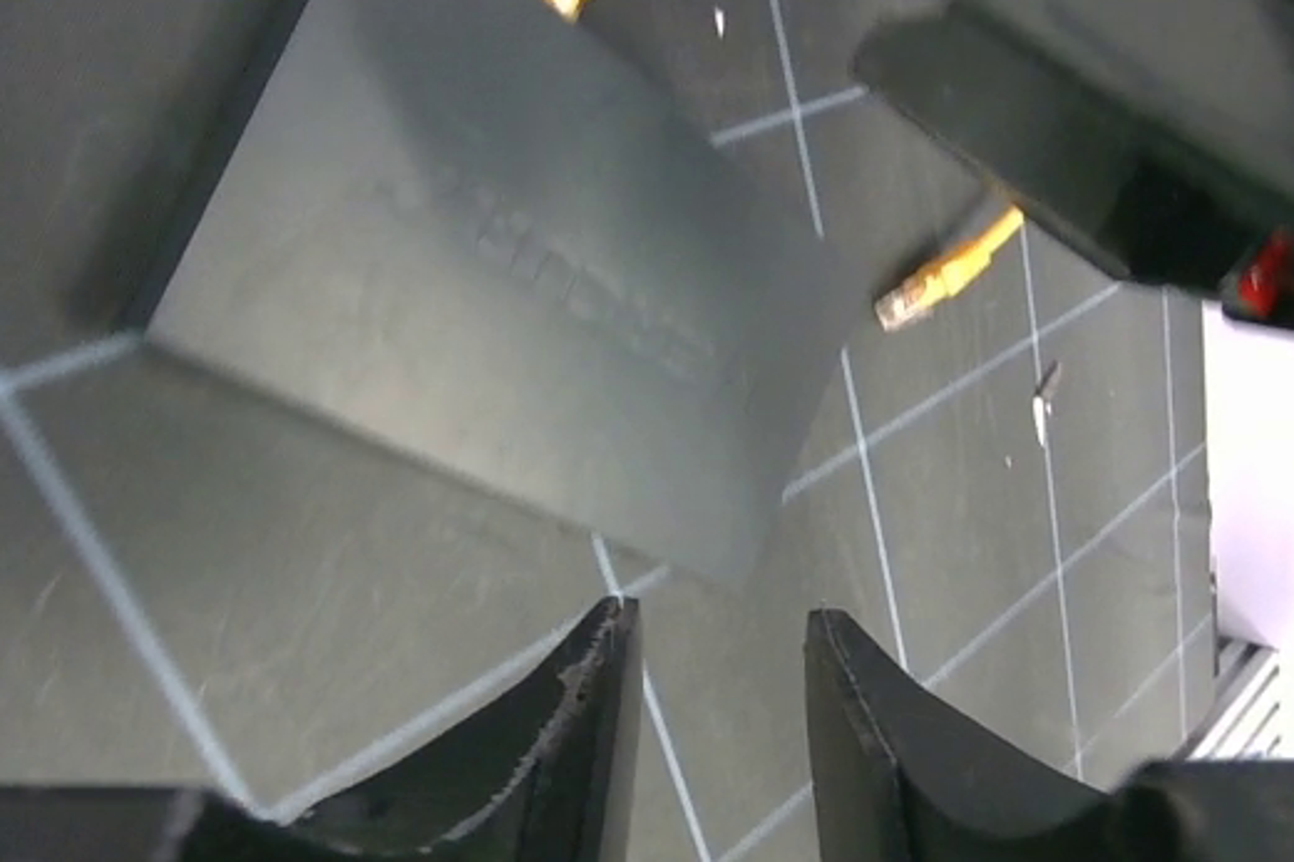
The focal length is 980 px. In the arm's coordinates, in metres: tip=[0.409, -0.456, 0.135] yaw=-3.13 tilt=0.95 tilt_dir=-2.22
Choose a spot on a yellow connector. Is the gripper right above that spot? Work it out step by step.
Yellow connector: pixel (942, 276)
Where the gripper would land: (417, 516)
Gap right in the picture ≈ 0.173 m
Gap up in the picture ≈ 0.061 m
Picture right, in the arm's axes = (cos(yaw), sin(yaw)) = (cos(-3.13), sin(-3.13)) = (-1.000, -0.012)
Picture up, in the arm's axes = (-sin(yaw), cos(yaw)) = (0.012, -1.000)
Move = gap right × picture right + gap up × picture up = 0.173 × (-1.000, -0.012) + 0.061 × (0.012, -1.000) = (-0.172, -0.063) m
New position = tip + move = (0.409, -0.456) + (-0.172, -0.063) = (0.237, -0.519) m
Length of the move = √((-0.172)² + (-0.063)²) = 0.183 m
Lined up (within 0.02 m)? 0.183 ≥ 0.02, so no
